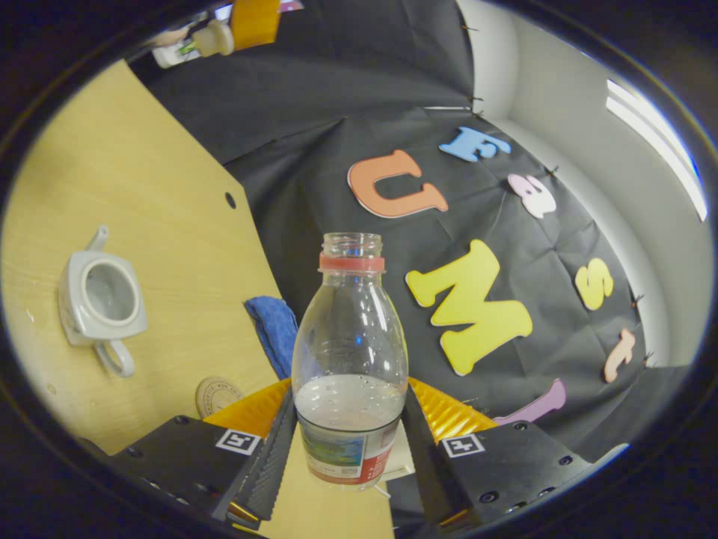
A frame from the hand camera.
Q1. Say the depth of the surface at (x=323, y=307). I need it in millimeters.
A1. 111

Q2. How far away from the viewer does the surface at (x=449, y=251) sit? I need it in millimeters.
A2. 750

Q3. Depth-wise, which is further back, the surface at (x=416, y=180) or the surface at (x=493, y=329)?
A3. surface at (x=416, y=180)

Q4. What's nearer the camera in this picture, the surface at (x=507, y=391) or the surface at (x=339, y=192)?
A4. surface at (x=507, y=391)

